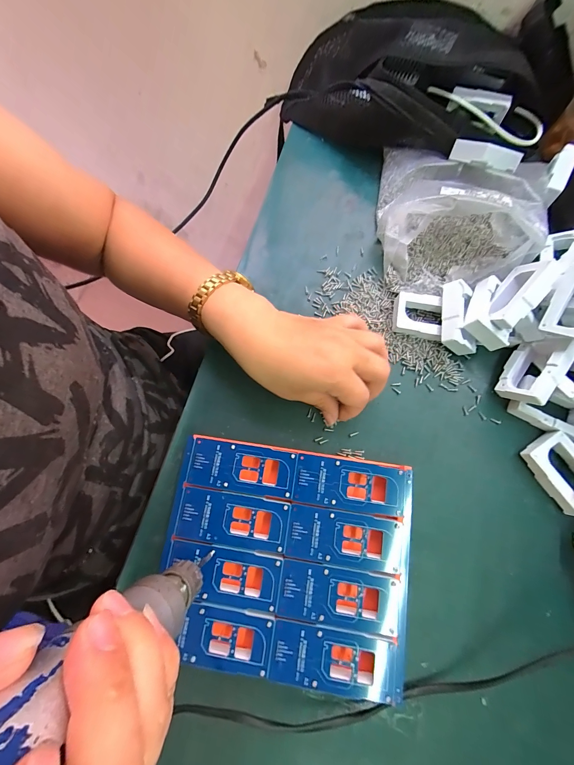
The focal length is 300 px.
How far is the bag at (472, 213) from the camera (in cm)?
30.0
